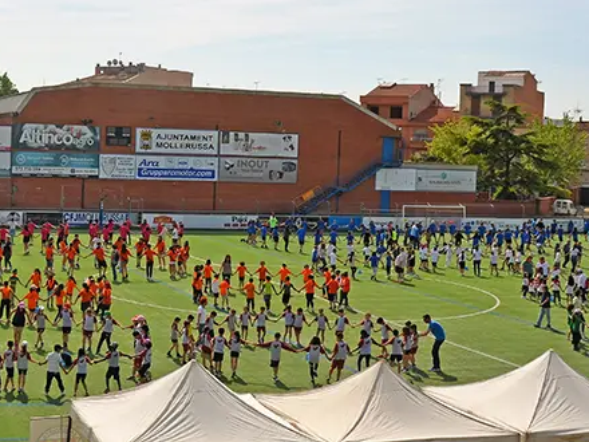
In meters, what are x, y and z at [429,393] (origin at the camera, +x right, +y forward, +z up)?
(1.65, 13.66, -2.14)

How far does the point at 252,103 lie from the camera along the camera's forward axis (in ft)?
206

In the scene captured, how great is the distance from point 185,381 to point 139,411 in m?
0.59

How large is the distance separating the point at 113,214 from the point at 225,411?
151 feet

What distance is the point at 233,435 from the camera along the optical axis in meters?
11.0

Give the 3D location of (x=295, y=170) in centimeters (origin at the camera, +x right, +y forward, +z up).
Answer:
(1, 6389, 297)

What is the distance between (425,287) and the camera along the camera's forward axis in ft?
125

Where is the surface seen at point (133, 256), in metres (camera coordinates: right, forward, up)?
(-6.24, 41.14, -1.38)

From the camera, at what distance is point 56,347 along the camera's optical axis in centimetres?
1916

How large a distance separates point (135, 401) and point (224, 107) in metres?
50.9

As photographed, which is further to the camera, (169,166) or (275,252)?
(169,166)

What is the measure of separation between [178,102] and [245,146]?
186 inches

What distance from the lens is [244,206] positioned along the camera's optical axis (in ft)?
204

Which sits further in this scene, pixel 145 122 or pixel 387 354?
pixel 145 122

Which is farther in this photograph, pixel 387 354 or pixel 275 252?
pixel 275 252

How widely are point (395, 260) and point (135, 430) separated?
29843 mm

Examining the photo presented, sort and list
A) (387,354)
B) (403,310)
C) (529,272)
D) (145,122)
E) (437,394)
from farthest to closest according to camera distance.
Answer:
1. (145,122)
2. (529,272)
3. (403,310)
4. (387,354)
5. (437,394)

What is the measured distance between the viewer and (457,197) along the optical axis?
217ft

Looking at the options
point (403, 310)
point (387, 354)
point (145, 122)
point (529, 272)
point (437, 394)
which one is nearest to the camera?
point (437, 394)

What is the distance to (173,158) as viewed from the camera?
60138mm

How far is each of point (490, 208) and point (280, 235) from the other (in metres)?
19.6

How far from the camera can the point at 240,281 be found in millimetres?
33098

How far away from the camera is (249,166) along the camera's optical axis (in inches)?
2459
